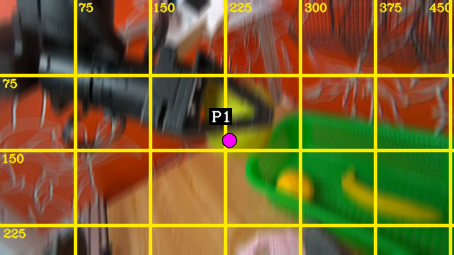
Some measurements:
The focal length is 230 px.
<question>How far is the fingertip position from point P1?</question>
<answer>About 11.5 cm from point P1.</answer>
